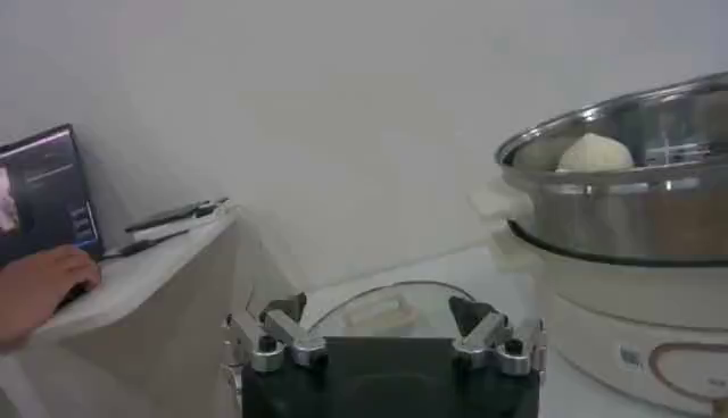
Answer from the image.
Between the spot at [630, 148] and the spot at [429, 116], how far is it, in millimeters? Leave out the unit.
297

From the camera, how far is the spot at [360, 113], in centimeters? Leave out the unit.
65.1

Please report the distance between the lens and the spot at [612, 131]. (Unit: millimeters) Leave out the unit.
454

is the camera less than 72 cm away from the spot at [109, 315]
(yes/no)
yes

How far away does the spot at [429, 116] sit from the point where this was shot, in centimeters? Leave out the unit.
64.3

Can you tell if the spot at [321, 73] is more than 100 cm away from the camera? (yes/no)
no

